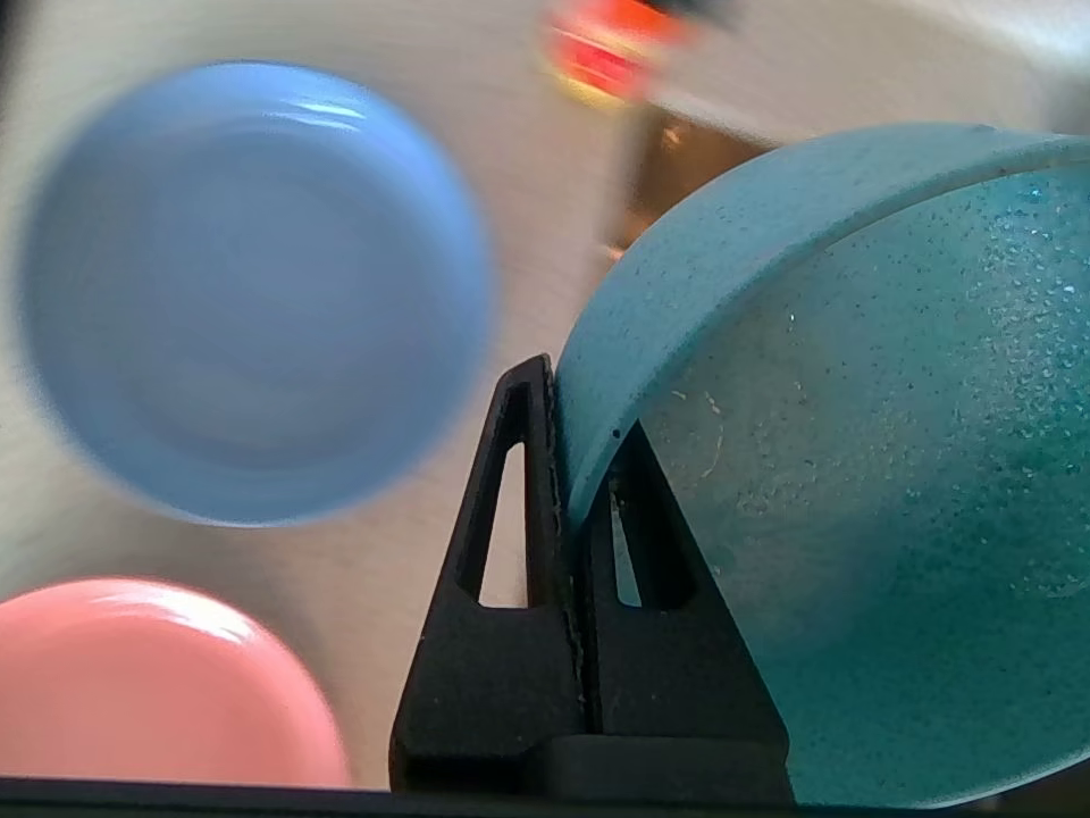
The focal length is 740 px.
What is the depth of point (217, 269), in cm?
34.2
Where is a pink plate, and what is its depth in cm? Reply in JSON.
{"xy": [93, 687], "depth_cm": 32.7}
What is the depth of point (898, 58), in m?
0.41
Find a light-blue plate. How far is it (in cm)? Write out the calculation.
Location: (251, 291)
Opposite edges: (59, 161), (447, 423)
Size in pixels = √((447 − 59)² + (423 − 161)²) = 468 px
Actual size ≈ 21.1 cm
Depth = focal length × actual size / size in pixels = 740 × 21.1 / 468 = 33.4 cm
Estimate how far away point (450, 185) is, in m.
0.34
